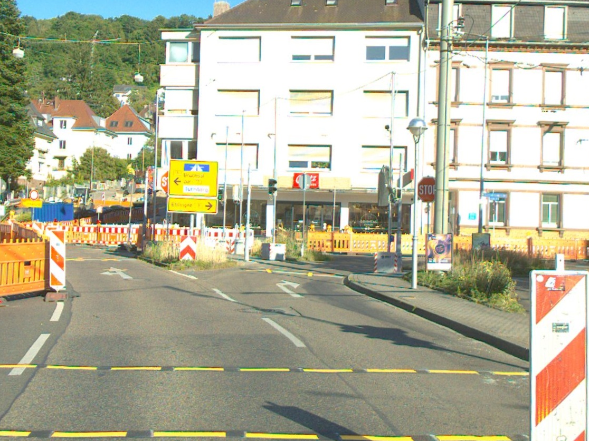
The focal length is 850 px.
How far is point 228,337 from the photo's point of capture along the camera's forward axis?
11.1 m

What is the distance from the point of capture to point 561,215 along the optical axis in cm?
4902

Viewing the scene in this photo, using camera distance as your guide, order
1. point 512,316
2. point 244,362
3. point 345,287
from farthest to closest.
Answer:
point 345,287, point 512,316, point 244,362

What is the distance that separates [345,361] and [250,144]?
40.4m

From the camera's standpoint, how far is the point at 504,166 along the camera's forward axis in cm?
4887

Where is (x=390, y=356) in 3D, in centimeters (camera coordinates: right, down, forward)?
(111, 151, 1005)

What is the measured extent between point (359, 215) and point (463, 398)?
4574 centimetres

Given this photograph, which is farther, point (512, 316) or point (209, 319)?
point (512, 316)

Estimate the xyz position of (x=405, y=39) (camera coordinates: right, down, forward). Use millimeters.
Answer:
(6204, -9776, 48815)

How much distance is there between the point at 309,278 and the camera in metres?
23.6

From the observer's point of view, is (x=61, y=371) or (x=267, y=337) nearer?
(x=61, y=371)

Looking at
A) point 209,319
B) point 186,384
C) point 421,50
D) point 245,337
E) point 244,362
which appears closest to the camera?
point 186,384

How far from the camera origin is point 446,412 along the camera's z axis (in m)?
7.01

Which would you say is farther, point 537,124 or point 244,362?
point 537,124

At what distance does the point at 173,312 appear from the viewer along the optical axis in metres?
14.0

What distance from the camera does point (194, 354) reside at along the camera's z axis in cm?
961

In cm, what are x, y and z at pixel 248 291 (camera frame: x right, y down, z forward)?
(-105, 153, 1913)

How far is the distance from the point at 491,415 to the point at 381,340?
4.38 meters

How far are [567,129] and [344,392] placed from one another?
44358 millimetres

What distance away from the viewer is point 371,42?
49.0 metres

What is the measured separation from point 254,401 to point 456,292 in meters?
11.4

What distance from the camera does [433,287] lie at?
19.6 m

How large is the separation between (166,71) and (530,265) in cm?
2775
